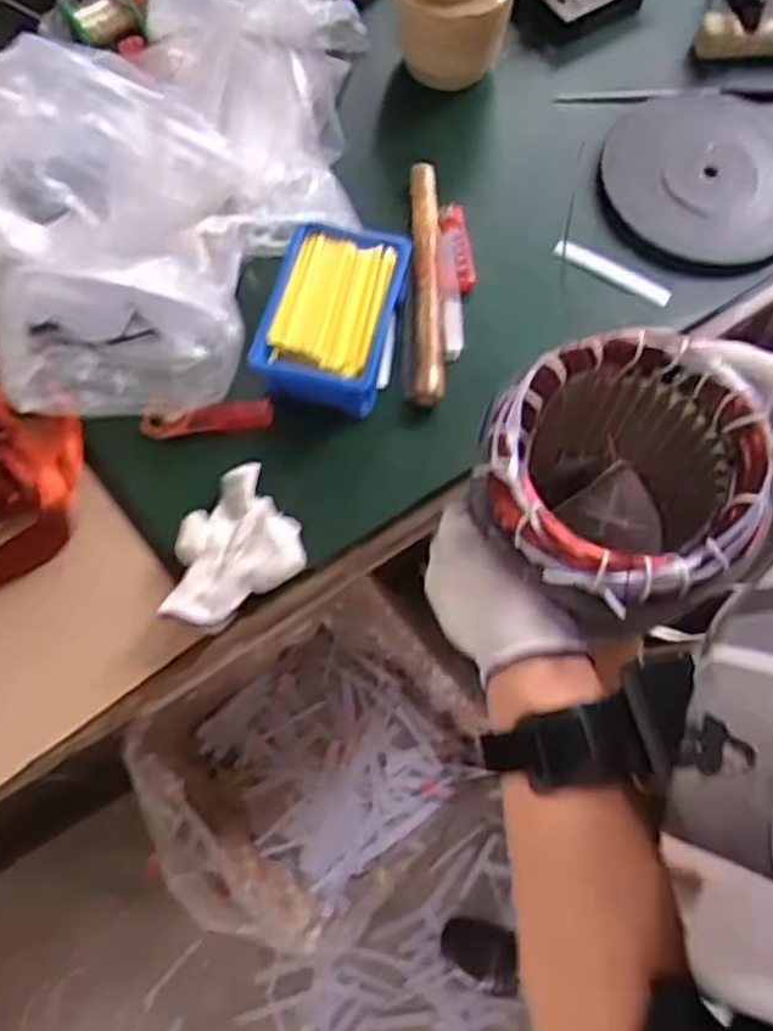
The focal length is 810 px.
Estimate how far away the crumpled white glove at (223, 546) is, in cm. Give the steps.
Edges: (159, 616), (295, 520)
True size ≈ 12.5 cm
Size in the image = √((295 − 159)² + (616 − 520)²) = 166 px
Depth = focal length × true size ÷ size in the image = 810 × 12.5 ÷ 166 = 61.0 cm
